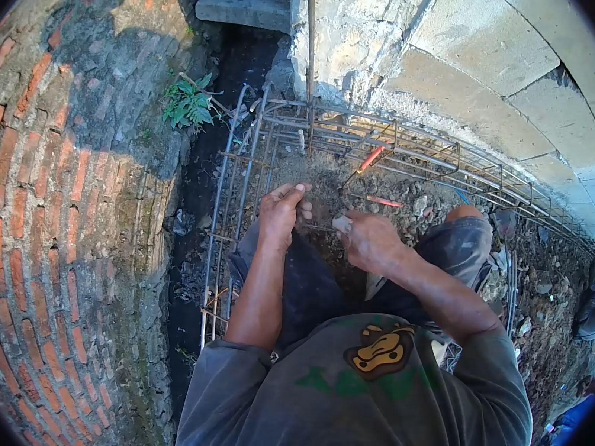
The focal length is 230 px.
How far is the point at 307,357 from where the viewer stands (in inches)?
11.19

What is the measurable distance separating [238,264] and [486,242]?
0.493 m

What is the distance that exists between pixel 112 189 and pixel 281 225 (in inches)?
25.46

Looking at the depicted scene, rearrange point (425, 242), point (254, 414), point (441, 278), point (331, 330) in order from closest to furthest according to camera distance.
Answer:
point (254, 414)
point (441, 278)
point (331, 330)
point (425, 242)

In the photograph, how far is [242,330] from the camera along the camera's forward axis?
1.082 ft

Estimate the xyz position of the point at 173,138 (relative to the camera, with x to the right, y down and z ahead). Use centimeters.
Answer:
(-48.8, -33.0, 76.3)

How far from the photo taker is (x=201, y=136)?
1.000 meters

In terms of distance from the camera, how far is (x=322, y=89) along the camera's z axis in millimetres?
487

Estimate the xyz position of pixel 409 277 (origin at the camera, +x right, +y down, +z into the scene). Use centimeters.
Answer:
(15.3, 7.4, 28.1)

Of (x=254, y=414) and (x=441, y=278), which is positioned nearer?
(x=254, y=414)

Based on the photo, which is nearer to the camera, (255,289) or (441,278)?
(441,278)

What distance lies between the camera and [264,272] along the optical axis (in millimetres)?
346

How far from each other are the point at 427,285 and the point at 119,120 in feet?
2.927

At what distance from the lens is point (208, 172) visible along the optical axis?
0.964 metres

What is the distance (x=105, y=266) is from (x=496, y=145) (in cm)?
133.1

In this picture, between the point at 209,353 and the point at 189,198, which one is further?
the point at 189,198

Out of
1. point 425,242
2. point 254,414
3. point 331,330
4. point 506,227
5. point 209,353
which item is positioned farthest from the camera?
point 506,227

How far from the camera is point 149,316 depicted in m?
0.762

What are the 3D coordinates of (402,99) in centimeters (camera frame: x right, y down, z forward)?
(25.6, -29.8, 45.4)

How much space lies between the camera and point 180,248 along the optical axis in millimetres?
964

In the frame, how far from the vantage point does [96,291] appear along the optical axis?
0.528 m

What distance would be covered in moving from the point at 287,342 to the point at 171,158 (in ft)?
2.585

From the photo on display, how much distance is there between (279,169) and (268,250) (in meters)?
0.421
